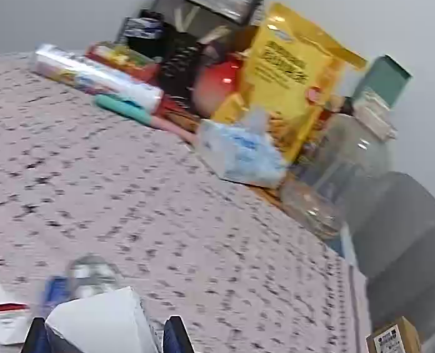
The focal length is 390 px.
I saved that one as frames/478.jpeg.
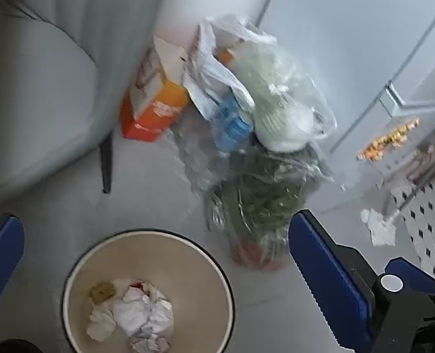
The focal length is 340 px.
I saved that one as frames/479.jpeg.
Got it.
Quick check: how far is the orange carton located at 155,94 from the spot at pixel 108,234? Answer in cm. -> 41.2 centimetres
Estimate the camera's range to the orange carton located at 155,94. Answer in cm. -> 89.2 centimetres
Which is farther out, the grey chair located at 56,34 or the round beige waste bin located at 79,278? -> the grey chair
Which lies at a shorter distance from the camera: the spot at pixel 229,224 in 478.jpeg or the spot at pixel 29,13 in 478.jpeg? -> the spot at pixel 229,224 in 478.jpeg
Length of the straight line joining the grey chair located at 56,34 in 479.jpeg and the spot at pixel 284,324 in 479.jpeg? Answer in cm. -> 99.2 centimetres
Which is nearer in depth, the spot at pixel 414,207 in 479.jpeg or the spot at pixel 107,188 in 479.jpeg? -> the spot at pixel 107,188 in 479.jpeg
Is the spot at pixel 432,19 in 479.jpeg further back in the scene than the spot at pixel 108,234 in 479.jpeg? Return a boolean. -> false
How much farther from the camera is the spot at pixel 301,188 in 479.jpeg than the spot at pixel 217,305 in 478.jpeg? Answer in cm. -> 47.3 centimetres
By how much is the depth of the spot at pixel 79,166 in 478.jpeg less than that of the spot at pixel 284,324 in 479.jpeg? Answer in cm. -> 56.1 centimetres
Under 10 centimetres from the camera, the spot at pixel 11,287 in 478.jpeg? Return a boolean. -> false
